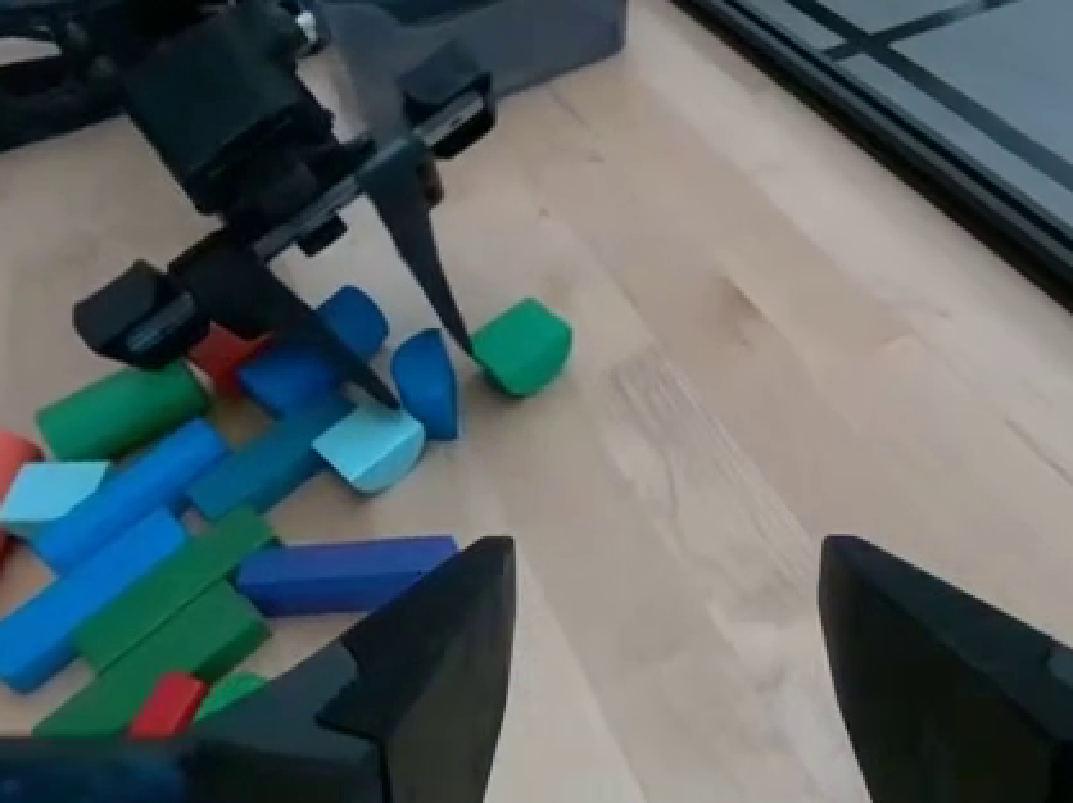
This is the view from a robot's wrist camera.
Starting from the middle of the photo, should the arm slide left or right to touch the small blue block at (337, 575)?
Left.
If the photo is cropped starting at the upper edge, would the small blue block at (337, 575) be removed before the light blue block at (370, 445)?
No.
